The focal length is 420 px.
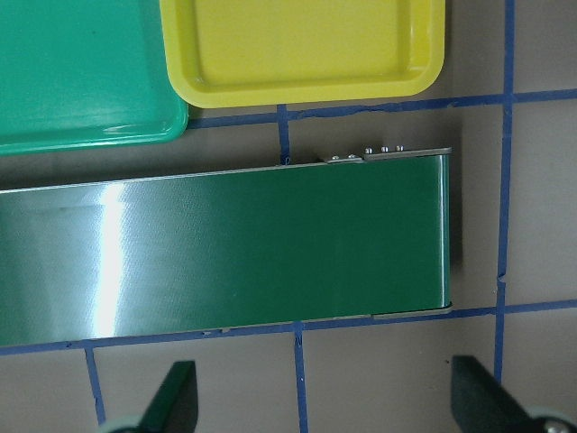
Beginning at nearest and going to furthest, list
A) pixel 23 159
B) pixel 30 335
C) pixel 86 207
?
pixel 86 207 → pixel 30 335 → pixel 23 159

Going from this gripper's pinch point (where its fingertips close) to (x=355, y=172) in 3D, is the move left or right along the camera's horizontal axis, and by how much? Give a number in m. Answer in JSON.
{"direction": "right", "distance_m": 0.047}

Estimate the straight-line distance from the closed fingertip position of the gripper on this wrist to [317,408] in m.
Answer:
0.395

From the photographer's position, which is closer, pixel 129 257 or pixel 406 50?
pixel 129 257

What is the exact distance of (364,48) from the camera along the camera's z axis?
0.422 meters

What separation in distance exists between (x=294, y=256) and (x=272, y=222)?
39mm

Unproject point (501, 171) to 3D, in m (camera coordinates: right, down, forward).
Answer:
(0.230, -0.049, 0.456)

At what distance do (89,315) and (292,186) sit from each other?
232 mm

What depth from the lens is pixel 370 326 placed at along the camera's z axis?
490mm

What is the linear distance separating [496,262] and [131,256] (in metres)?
0.393

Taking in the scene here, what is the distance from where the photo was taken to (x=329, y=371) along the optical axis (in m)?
0.501

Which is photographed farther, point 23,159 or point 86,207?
point 23,159

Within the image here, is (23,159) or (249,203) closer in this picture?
(249,203)

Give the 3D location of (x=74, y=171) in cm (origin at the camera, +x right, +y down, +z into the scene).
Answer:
(-22.9, -4.7, 44.4)

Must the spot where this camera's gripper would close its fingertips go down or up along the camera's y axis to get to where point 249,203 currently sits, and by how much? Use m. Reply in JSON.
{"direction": "up", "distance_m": 0.070}

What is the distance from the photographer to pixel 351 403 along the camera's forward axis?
1.680 ft

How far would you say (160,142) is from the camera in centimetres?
41.5

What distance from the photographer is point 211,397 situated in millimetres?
505

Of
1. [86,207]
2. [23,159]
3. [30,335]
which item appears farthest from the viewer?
[23,159]

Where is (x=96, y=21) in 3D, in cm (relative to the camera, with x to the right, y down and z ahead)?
(-19.1, -19.2, 41.1)

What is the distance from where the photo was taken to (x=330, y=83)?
1.350ft

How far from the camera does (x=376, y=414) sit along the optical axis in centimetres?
51.6

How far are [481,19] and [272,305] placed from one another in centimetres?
35.4

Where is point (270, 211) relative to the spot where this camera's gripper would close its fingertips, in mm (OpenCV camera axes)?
(-30, -62, 226)

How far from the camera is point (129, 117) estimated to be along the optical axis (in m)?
0.431

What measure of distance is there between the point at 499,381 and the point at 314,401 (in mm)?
229

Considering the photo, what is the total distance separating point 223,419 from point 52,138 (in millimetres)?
374
